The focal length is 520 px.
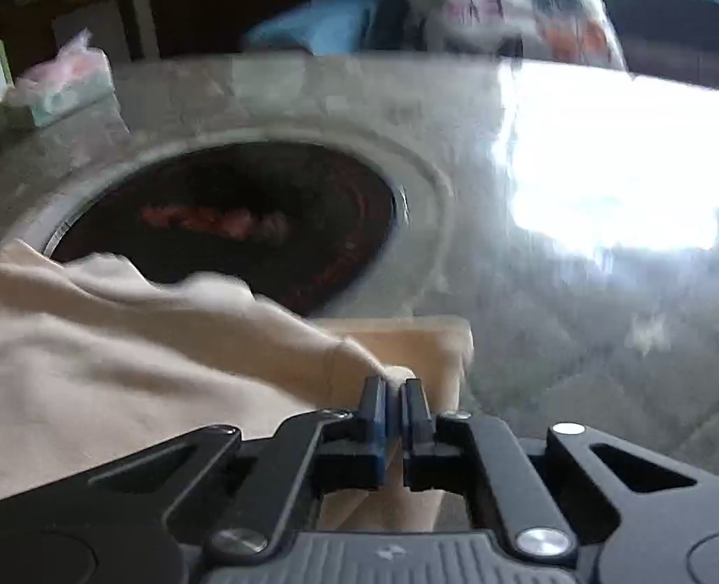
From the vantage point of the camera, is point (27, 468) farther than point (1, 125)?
No

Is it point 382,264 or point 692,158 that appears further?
point 692,158

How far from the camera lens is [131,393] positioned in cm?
17.5

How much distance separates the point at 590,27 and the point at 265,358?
1.50 metres

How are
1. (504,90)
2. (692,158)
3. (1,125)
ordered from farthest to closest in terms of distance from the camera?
1. (1,125)
2. (504,90)
3. (692,158)

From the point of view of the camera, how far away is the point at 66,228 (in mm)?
318

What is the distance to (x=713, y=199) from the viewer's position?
0.918ft

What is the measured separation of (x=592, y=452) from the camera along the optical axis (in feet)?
0.27

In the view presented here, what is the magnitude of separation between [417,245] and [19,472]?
0.21 m

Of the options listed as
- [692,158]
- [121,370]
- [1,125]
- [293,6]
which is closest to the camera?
[121,370]

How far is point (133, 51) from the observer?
7.325ft

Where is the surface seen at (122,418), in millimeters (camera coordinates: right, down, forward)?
(-85, 45, 166)

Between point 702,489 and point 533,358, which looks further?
point 533,358

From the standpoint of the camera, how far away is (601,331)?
8.07 inches

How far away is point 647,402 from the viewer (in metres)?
0.17

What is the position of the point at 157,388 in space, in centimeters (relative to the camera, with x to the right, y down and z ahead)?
(-7.4, 3.6, 17.7)

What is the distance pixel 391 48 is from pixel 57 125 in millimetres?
1330

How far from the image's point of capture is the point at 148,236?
30.1 cm

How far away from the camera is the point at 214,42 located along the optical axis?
226.7 centimetres

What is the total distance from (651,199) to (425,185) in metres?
0.14

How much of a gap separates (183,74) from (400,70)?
26.5cm

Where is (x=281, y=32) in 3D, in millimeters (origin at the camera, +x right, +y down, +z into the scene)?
(-214, -675, 1219)

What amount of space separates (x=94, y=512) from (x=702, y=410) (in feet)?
0.66
